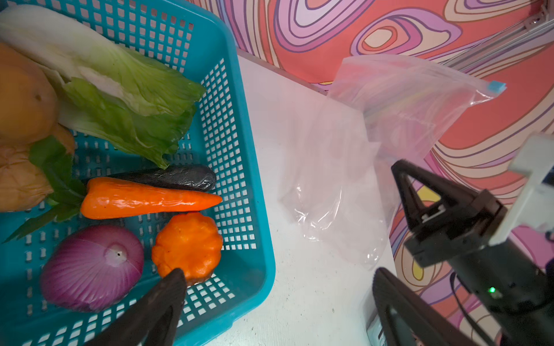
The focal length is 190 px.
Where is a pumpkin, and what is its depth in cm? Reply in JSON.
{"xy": [187, 246], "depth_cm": 22.1}
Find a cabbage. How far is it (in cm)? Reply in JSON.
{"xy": [119, 90], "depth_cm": 18.8}
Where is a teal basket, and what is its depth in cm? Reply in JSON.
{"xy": [254, 209], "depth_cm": 23.9}
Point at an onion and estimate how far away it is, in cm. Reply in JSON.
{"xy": [90, 266], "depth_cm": 16.9}
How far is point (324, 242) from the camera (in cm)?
44.3
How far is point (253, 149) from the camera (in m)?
0.253
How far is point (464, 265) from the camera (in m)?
0.194
